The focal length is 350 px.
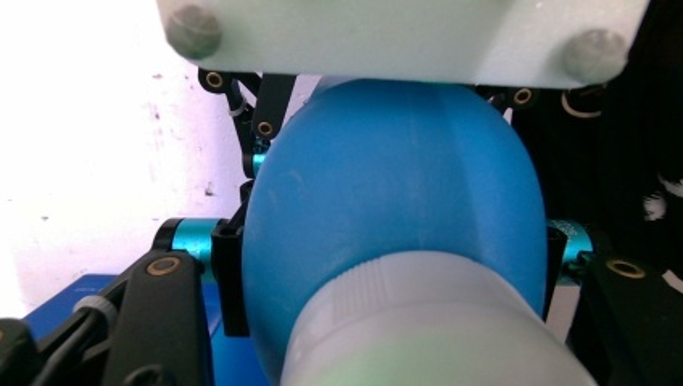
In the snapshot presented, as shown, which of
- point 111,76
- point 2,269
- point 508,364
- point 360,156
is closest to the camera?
point 508,364

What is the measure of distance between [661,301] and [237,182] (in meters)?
0.284

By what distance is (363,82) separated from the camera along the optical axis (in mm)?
84

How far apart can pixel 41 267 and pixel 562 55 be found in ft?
1.422

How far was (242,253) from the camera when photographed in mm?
88

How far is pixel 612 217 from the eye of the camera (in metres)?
0.359

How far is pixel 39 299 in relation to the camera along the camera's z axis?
34.1 cm

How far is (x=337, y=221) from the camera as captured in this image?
7.3 centimetres

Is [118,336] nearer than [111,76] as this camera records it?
Yes

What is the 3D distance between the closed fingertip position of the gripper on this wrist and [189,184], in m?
0.240

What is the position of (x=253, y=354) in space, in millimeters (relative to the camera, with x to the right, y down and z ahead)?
(-61, 113, 243)

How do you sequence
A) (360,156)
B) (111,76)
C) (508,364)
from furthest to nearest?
(111,76), (360,156), (508,364)

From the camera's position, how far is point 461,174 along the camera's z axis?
0.250ft

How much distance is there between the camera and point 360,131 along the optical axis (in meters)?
0.078

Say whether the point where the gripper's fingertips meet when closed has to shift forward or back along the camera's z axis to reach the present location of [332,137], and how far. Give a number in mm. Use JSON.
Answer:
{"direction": "back", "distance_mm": 35}

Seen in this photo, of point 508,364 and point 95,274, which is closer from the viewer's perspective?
point 508,364

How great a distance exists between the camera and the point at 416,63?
62mm

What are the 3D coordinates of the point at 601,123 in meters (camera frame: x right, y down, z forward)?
(0.260, -0.070, 0.346)

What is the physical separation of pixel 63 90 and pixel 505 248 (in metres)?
0.346

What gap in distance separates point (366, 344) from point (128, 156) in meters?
0.315

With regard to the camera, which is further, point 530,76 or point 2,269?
point 2,269

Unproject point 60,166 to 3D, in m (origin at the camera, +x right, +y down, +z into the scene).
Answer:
(-0.244, -0.023, 0.300)

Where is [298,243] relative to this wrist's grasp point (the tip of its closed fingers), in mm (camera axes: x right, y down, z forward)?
(-19, 3, -39)

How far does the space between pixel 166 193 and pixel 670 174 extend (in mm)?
452

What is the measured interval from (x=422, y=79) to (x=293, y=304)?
0.053 metres

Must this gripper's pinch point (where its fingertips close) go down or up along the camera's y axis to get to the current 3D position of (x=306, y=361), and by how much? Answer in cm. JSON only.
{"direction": "down", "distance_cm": 1.8}

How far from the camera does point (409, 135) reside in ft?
0.252
